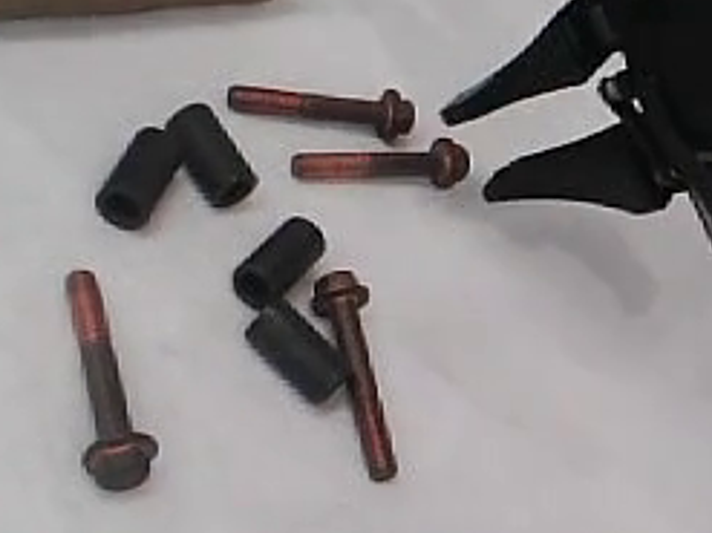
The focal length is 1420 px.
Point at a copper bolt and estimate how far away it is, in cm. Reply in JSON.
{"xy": [341, 295], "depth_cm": 47.7}
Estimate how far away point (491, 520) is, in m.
0.469
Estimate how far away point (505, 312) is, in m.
0.531
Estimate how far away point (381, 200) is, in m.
0.531
